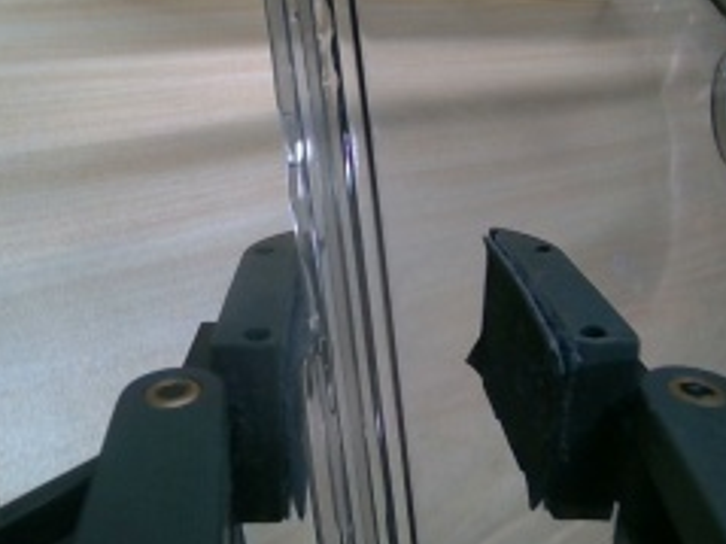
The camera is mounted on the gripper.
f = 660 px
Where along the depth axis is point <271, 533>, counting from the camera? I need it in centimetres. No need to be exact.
About 12 centimetres.

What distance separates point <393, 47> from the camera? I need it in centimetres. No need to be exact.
About 23 centimetres.

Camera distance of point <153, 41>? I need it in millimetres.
About 181 millimetres.

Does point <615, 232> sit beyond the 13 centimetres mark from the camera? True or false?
True.

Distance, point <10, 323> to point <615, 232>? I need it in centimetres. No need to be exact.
About 19 centimetres.

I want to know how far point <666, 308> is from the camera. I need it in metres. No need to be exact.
About 0.23 metres.

